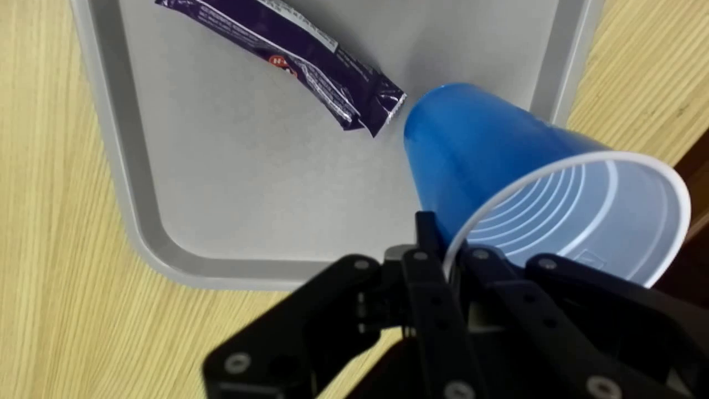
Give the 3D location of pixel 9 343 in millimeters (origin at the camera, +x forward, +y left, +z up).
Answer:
(370, 319, -136)

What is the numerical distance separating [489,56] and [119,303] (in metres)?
0.358

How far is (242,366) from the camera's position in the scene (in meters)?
0.083

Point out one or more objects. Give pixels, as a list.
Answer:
- tilted blue cup [482, 144]

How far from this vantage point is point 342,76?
0.770 feet

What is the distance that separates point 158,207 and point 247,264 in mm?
81

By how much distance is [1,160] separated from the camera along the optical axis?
28.8 centimetres

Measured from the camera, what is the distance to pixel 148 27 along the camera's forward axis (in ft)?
0.814

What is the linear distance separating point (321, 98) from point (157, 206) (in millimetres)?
157

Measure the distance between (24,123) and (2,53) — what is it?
46mm

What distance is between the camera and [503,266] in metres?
0.119

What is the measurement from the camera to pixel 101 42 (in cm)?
24.1

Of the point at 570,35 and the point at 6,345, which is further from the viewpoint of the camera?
the point at 6,345

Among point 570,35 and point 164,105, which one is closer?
point 570,35

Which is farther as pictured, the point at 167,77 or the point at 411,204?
the point at 411,204

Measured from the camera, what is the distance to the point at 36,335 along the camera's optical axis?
0.367 metres

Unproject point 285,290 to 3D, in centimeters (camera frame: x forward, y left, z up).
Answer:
(33.1, 6.0, -7.8)

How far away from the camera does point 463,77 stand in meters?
0.269
